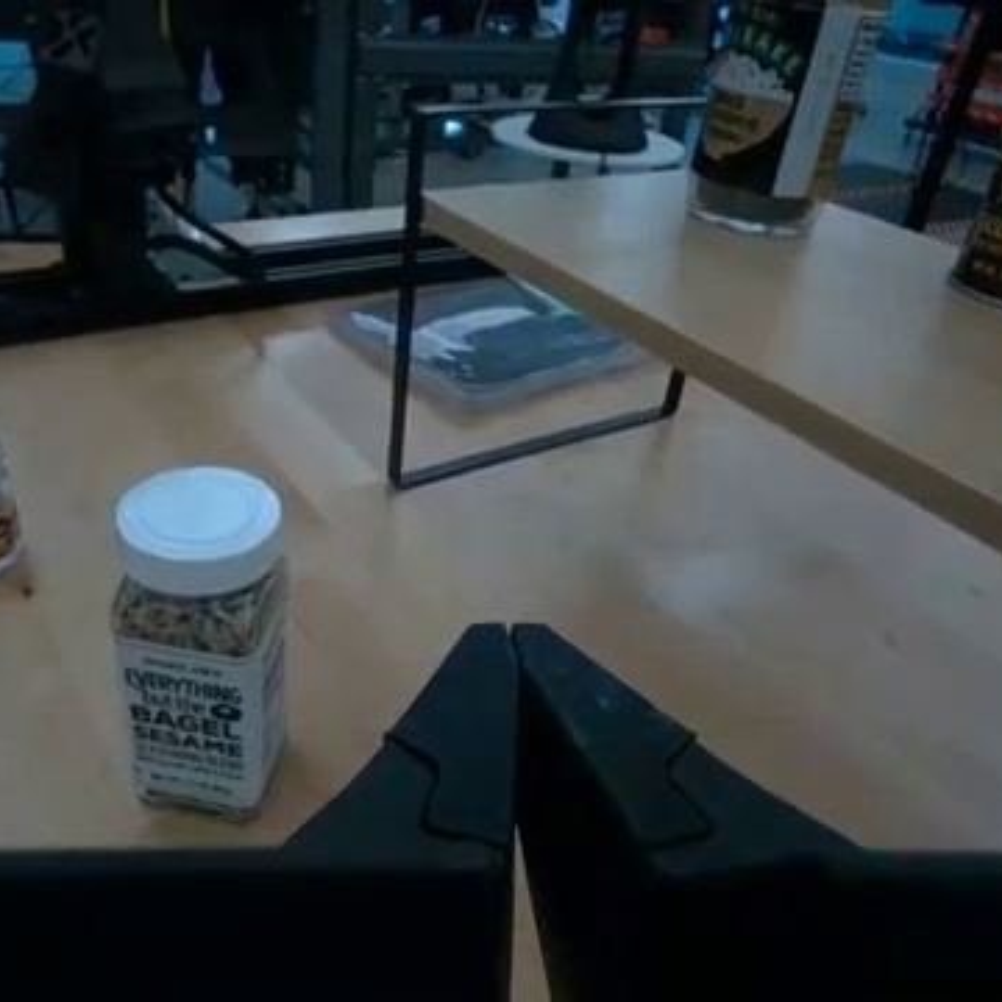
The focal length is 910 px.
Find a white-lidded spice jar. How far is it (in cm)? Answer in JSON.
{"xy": [199, 616], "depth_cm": 24.3}
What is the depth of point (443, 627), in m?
0.38
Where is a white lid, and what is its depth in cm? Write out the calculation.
Location: (199, 519)
Opposite edges: (118, 531), (279, 531)
Apparent size = 279 - 118 = 161 px
Actual size: about 4.2 cm
Distance = focal length * actual size / apparent size = 910 * 4.2 / 161 = 23.7 cm
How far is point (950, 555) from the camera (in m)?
0.46
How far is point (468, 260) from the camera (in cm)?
71.9
